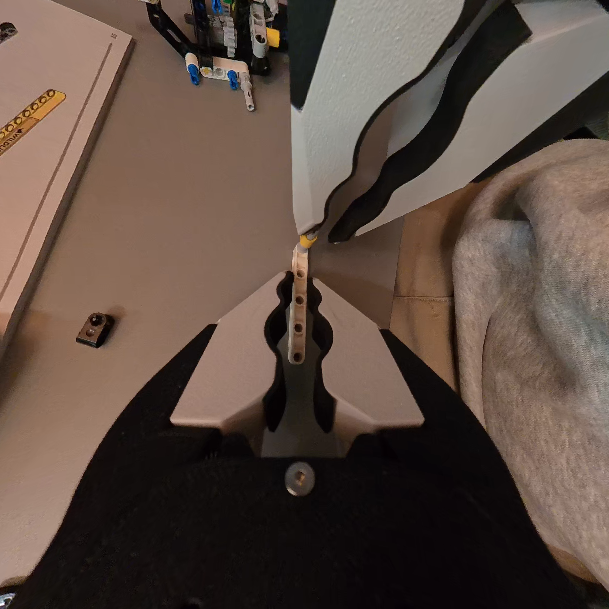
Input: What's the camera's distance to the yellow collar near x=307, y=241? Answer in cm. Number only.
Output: 14.1
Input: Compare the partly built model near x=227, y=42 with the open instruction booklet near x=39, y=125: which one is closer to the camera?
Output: open instruction booklet
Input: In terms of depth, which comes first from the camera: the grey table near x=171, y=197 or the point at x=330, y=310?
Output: point at x=330, y=310
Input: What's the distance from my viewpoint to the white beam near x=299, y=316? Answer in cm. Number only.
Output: 14.6
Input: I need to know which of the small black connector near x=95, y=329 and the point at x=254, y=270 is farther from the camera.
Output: point at x=254, y=270
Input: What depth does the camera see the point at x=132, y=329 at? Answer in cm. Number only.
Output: 12.4
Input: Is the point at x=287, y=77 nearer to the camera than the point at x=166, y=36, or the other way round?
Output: point at x=166, y=36
